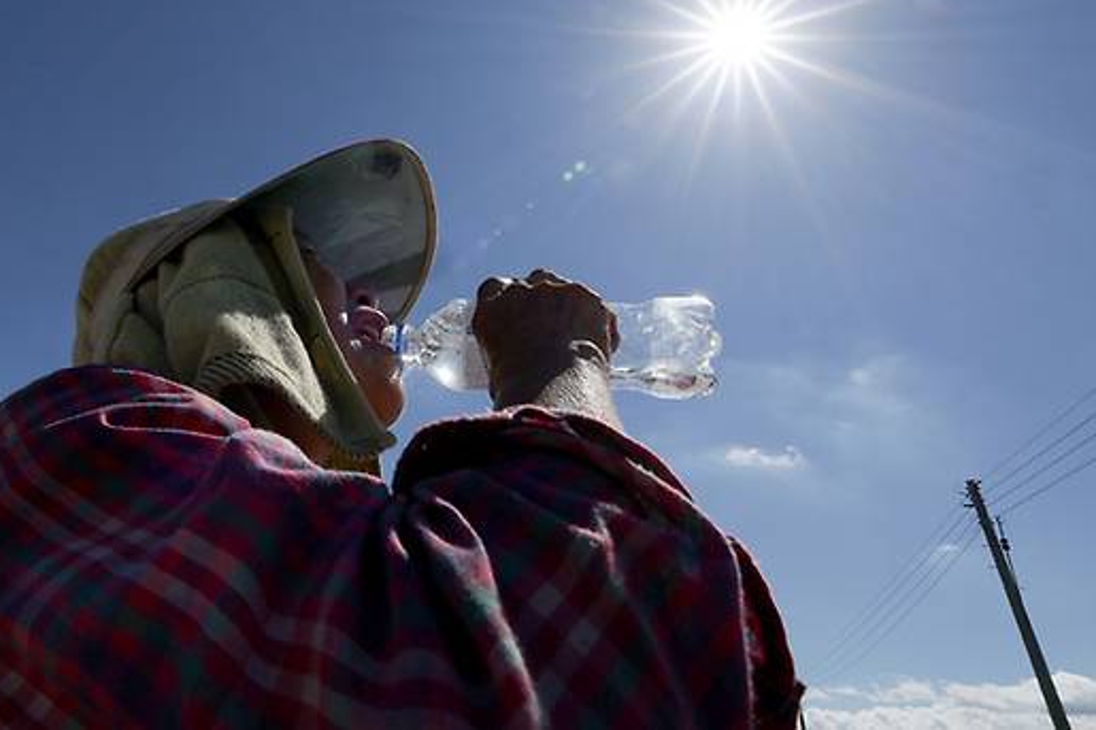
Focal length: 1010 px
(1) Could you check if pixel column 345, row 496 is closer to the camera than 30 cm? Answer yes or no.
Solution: Yes.
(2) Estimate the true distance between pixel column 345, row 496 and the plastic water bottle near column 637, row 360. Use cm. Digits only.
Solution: 49.7
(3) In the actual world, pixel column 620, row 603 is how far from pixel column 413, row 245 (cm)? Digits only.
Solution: 22.0
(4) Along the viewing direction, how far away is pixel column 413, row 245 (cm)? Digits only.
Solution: 35.5
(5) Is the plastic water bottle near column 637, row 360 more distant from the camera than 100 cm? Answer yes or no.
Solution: No.
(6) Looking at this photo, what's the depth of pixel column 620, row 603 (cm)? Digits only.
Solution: 15.1
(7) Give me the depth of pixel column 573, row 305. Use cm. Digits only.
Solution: 23.7
